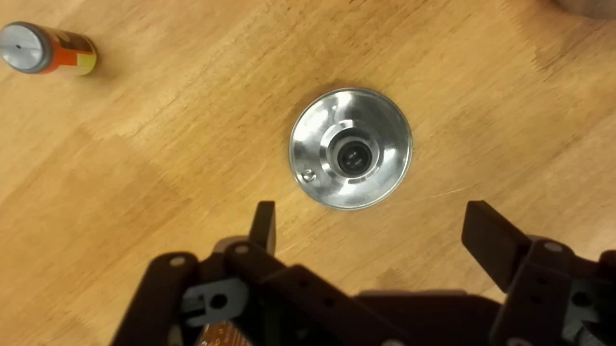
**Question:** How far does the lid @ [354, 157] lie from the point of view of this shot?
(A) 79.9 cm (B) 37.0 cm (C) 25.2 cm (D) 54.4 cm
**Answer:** (C) 25.2 cm

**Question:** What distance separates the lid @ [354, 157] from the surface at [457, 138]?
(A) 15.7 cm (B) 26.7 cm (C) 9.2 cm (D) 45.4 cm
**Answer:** (C) 9.2 cm

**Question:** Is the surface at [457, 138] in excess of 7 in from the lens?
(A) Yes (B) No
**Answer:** (A) Yes

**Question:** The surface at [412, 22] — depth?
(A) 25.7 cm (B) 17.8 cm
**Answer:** (A) 25.7 cm

